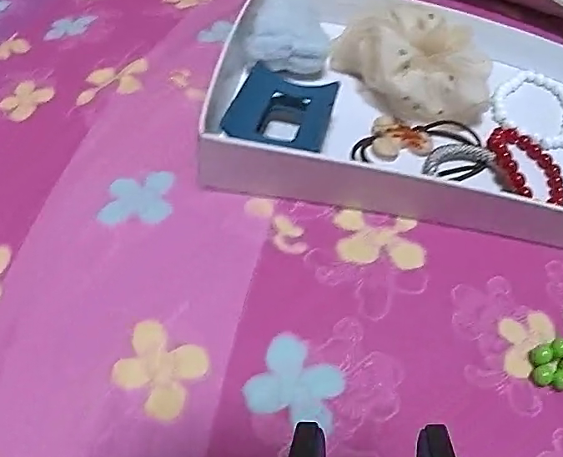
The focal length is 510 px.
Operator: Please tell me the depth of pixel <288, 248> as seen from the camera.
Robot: 23.2 cm.
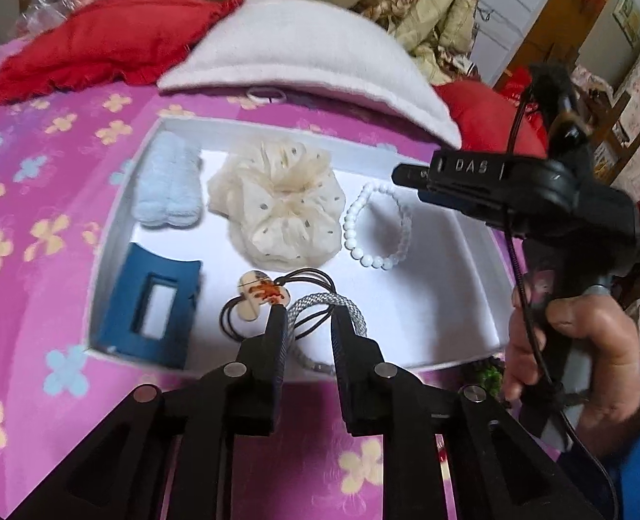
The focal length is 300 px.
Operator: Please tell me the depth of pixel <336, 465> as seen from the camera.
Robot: 15.3 cm.
